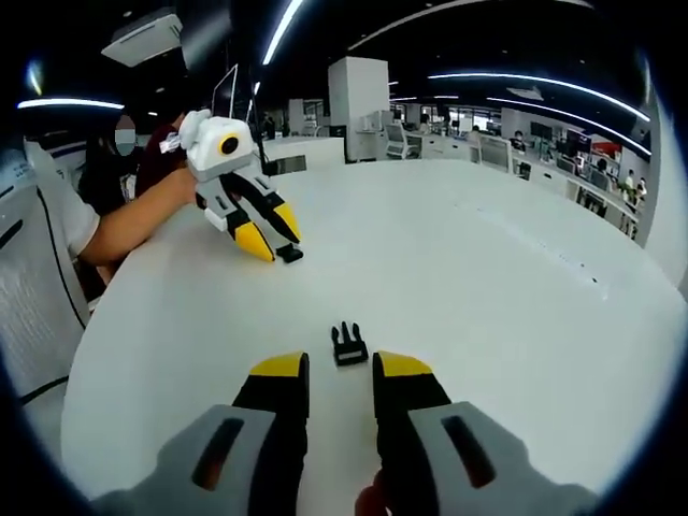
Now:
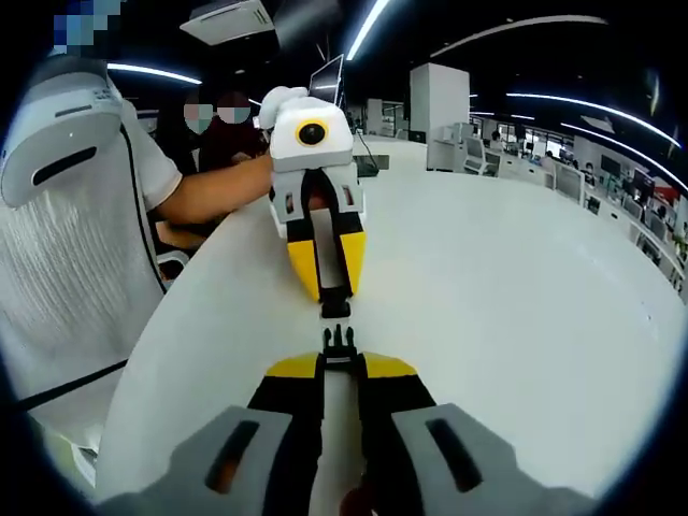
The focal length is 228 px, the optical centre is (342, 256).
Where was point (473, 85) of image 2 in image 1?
[392, 73]
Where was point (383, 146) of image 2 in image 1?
[300, 146]
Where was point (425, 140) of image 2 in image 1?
[345, 133]
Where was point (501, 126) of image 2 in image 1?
[425, 108]
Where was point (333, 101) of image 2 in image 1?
[230, 114]
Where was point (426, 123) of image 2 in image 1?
[346, 116]
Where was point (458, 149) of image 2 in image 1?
[379, 137]
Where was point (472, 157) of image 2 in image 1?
[393, 142]
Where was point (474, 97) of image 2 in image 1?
[394, 84]
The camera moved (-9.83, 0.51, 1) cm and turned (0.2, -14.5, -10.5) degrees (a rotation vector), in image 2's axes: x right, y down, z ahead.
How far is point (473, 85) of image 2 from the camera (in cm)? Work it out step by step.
Same point in image 1: (392, 73)
Lens distortion: too large to triangulate
Estimated depth ~ 347.0 cm
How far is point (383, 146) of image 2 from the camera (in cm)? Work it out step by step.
Same point in image 1: (300, 146)
Lens distortion: too large to triangulate
Estimated depth ~ 182.4 cm
